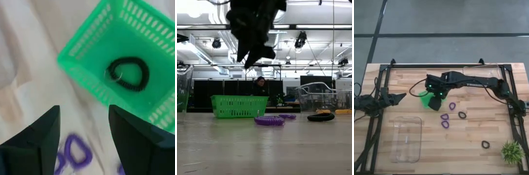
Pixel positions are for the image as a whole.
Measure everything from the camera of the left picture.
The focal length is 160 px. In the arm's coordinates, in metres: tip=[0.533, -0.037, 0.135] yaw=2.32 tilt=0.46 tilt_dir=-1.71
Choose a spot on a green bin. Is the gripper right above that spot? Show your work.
Green bin: pixel (165, 75)
Spot straight below the gripper: (101, 101)
Error right in the picture ≈ 0.080 m
Error up in the picture ≈ 0.032 m
Picture right, in the arm's axes = (cos(yaw), sin(yaw)) = (cos(2.32), sin(2.32)) = (-0.681, 0.732)
Picture up, in the arm's axes = (-sin(yaw), cos(yaw)) = (-0.732, -0.681)
Move = error right × picture right + error up × picture up = 0.080 × (-0.681, 0.732) + 0.032 × (-0.732, -0.681) = (-0.078, 0.037) m
New position = tip + move = (0.533, -0.037) + (-0.078, 0.037) = (0.455, 0.000) m
Length of the move = √((-0.078)² + 0.037²) = 0.086 m
Lined up (within 0.02 m)? 0.086 ≥ 0.02, so no
